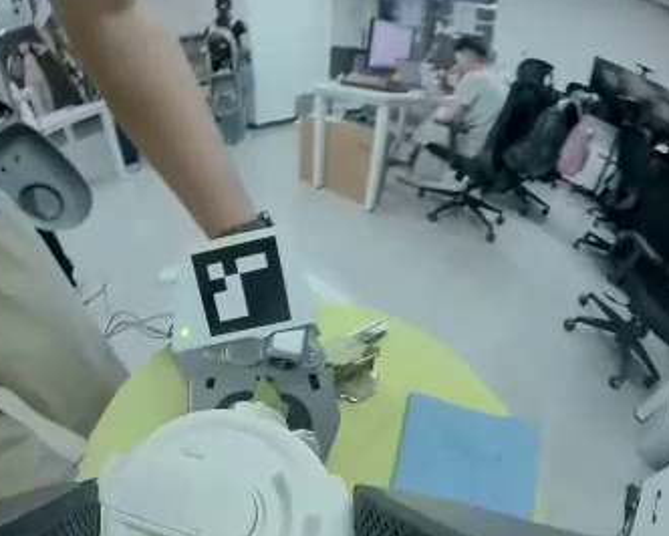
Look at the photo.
Q1. From this vantage point, how far off is the point at column 299, row 530?
A1. 71 mm

Q2. From this vantage point, how far off is the round lid @ column 224, row 518?
A2. 67 mm

Q3. From this vantage point, how far off is the point at column 438, row 309?
A3. 1586 mm

Q4. From this vantage point, how far off is the point at column 486, row 236?
A4. 2285 mm

Q5. From this vantage point, how far off is the point at column 363, row 410?
A5. 328 mm

Q6. From this vantage point, how far off is the point at column 339, row 273?
A6. 1711 mm

